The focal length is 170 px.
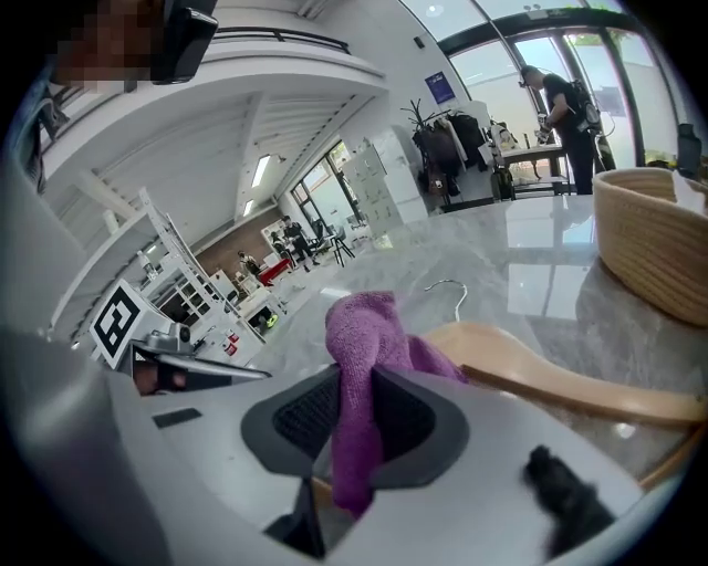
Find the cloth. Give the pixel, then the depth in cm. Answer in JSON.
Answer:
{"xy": [364, 326], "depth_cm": 9.8}

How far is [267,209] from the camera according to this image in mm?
4763

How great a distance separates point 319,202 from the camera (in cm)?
473.4

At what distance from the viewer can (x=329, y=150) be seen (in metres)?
3.499

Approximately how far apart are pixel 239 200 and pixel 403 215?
13.853 ft

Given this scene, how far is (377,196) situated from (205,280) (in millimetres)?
2849

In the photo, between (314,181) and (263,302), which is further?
(314,181)

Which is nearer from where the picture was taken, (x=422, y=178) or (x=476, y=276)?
(x=476, y=276)

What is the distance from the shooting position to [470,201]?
2198mm

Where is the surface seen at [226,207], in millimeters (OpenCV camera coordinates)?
(-3629, -2063, 3652)

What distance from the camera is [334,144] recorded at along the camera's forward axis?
327.3 centimetres

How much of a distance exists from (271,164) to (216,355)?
4095 millimetres

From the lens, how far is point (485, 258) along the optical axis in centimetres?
20.8

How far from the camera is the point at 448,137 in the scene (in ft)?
4.814

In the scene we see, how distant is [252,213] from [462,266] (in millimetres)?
5965

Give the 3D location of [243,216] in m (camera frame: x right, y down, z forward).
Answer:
(-3.554, -2.057, 4.392)

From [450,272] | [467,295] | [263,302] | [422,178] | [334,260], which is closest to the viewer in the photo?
[467,295]

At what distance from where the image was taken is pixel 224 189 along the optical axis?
279.3 cm
